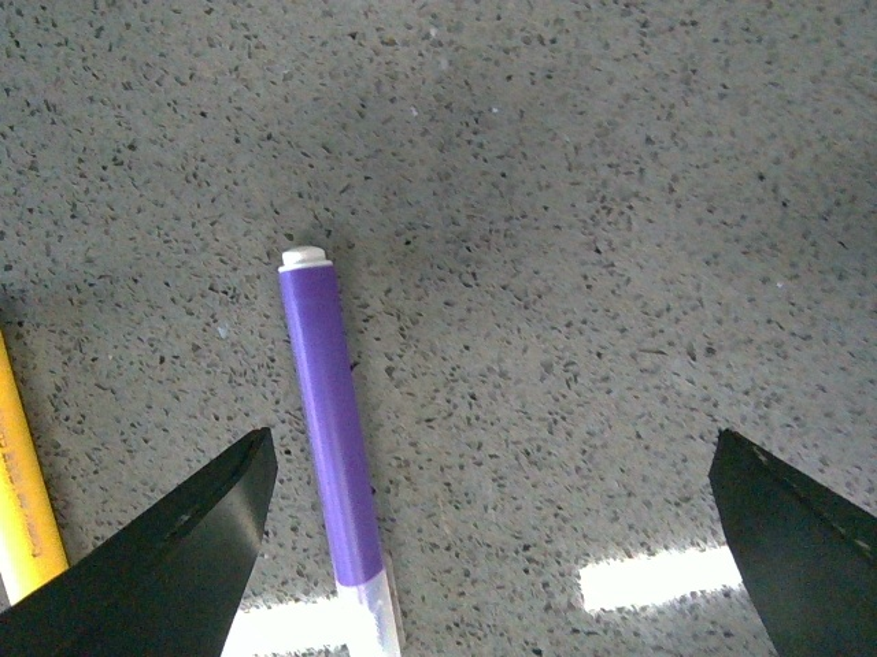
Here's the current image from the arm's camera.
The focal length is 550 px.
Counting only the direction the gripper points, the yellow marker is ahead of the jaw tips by 2.9 cm.
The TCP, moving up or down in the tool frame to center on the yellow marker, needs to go 6.5 cm down.
